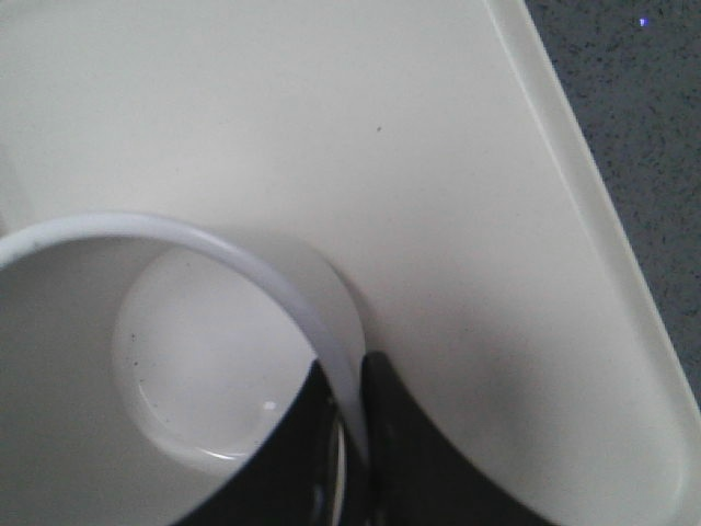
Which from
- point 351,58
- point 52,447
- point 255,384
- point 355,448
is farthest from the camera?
point 351,58

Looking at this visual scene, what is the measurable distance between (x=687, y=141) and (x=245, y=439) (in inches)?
8.88

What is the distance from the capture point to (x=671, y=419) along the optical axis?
8.96 inches

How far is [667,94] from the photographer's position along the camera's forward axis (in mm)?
241

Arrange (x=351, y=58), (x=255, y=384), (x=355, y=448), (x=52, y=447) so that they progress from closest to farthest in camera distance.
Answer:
(x=355, y=448)
(x=52, y=447)
(x=255, y=384)
(x=351, y=58)

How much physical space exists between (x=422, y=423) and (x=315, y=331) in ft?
0.084

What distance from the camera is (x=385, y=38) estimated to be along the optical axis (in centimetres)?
21.4

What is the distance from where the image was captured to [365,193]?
8.23 inches

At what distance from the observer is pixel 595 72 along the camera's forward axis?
0.235 metres

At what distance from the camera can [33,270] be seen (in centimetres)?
11.5

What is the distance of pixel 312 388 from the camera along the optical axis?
0.319 ft

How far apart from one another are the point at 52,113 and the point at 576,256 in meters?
0.207

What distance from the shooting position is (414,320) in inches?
8.28

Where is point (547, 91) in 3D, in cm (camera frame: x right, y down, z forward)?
(8.1, -6.4, 22.0)

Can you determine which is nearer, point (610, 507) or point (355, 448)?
point (355, 448)

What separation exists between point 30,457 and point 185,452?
59 millimetres

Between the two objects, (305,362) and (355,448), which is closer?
(355,448)

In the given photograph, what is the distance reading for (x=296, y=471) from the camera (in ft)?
0.238

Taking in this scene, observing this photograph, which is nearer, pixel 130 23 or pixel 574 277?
pixel 130 23

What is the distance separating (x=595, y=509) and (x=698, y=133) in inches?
6.66

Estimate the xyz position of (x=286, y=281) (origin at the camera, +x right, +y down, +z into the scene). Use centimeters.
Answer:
(-1.1, 0.6, 9.9)

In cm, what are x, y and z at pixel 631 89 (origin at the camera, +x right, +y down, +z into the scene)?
(12.4, -7.0, 23.8)

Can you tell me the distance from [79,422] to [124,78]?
4.60 inches
